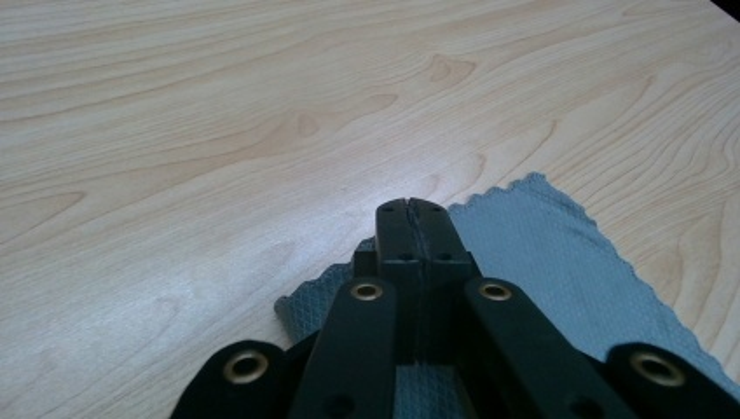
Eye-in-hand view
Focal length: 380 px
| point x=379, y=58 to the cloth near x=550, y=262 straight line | 0.155 m |
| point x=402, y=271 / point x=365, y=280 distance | 0.010 m |
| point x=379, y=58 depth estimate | 0.237 m |
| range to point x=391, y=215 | 0.112 m |
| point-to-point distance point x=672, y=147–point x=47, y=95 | 0.361 m |
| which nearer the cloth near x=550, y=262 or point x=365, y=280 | point x=365, y=280 |
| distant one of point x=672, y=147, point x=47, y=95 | point x=672, y=147 |
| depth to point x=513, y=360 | 0.056 m |
